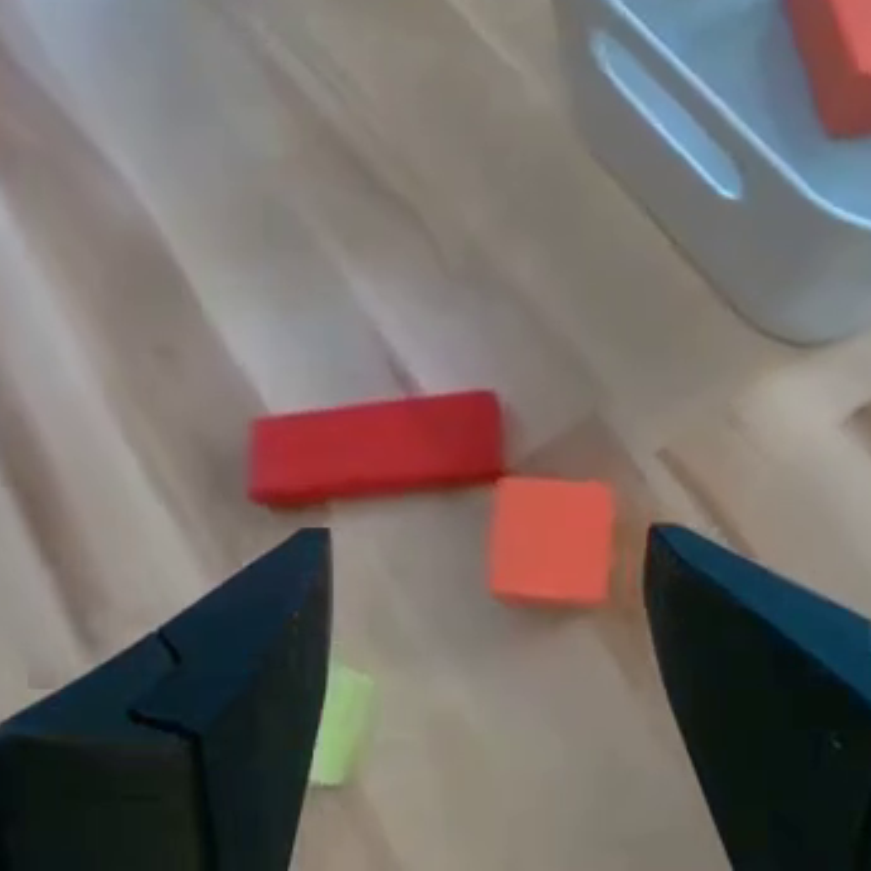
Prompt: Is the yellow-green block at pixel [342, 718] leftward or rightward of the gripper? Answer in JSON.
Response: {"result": "left"}

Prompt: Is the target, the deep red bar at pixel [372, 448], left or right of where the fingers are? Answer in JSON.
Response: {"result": "left"}

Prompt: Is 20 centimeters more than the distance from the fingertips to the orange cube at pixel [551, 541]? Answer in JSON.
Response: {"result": true}

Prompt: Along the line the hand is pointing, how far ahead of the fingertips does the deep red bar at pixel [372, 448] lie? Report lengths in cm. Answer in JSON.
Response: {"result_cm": 12.6}

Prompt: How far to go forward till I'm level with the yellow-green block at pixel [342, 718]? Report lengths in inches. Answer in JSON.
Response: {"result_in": 3.4}

